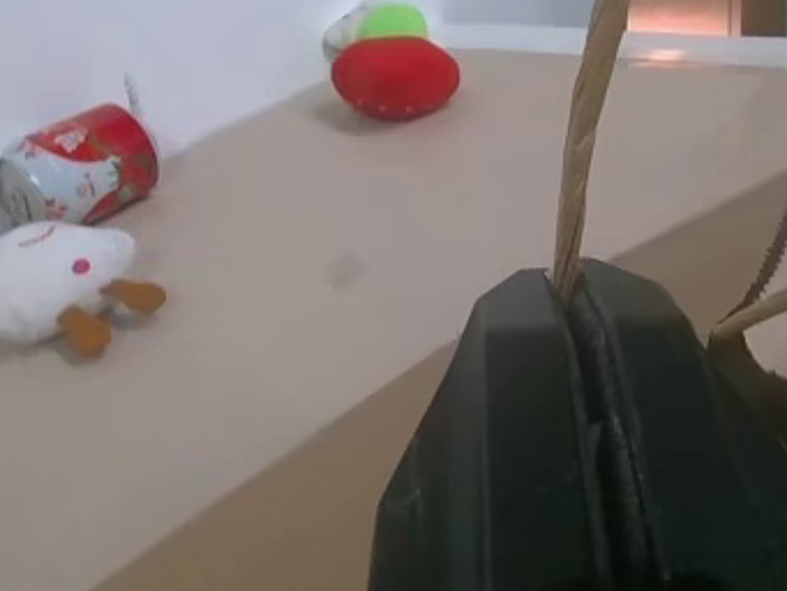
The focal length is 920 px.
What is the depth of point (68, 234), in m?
0.456
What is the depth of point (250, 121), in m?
0.739
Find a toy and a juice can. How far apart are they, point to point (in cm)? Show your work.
Toy: at (47, 280), depth ≈ 43.7 cm
Juice can: at (81, 167), depth ≈ 56.9 cm
Offset across the image ≈ 7.8 cm
Depth offset = 56.9 - 43.7 = 13.2 cm
Distance = √(offset across the image² + depth offset²) = √(7.8² + 13.2²) = 15.3 cm
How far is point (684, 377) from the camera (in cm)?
6.9
